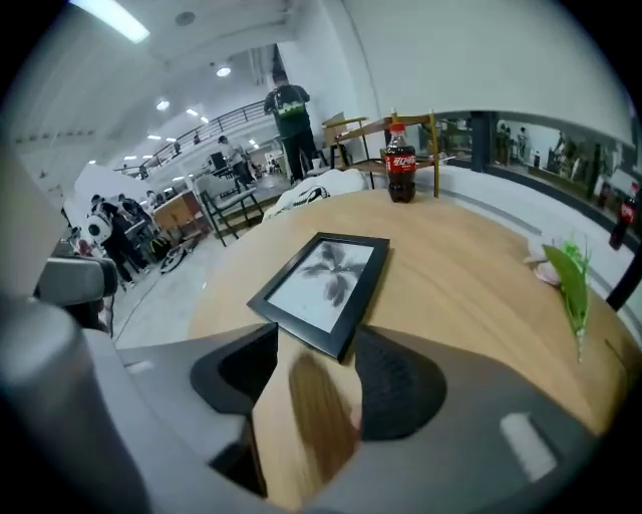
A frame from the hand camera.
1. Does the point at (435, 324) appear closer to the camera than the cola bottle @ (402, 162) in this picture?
Yes.
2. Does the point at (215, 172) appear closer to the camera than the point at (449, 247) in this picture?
No.
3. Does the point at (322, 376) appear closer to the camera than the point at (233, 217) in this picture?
Yes.
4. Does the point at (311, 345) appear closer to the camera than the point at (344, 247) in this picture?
Yes.
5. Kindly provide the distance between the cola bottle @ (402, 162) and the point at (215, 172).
461cm.
